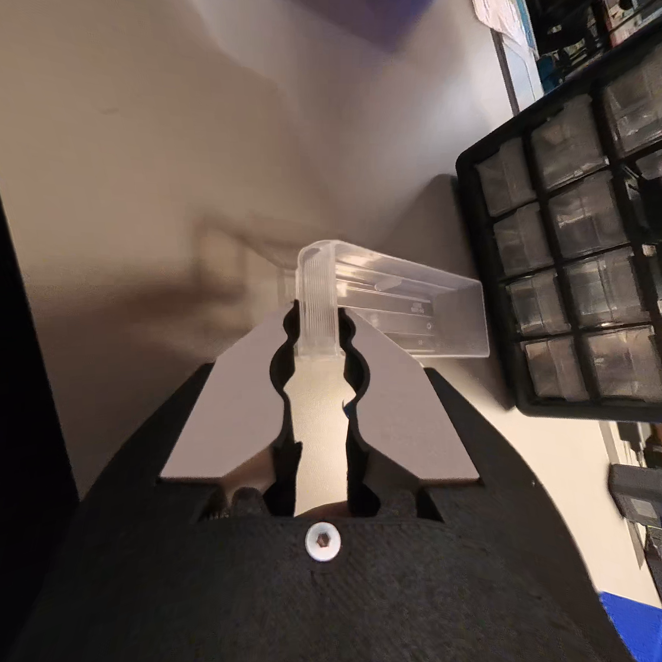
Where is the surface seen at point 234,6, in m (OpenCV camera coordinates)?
(-0.060, -0.199, 0.185)

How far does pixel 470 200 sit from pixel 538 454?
0.272 meters

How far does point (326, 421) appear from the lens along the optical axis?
173mm

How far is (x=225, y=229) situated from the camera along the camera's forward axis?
6.16 inches

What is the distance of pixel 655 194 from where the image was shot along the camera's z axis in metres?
0.215

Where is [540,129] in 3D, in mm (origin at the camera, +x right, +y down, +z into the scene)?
(173, -167, 256)

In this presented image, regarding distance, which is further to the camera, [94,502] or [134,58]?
[134,58]

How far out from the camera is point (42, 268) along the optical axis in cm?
11.0

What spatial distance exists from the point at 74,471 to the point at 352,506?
0.434ft

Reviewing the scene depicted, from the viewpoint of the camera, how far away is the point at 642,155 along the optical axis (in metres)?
0.216

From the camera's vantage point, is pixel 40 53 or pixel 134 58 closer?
pixel 40 53

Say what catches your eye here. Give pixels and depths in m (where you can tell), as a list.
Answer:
- clear drawer (411, 307)
- cabinet (584, 273): 0.250 m
- table (122, 153): 0.134 m

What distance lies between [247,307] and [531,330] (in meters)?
0.265

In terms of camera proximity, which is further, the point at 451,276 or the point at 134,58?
the point at 451,276

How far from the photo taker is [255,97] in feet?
0.599

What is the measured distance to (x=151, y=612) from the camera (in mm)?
41

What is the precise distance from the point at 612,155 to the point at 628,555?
20.79 inches

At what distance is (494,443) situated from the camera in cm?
7.3
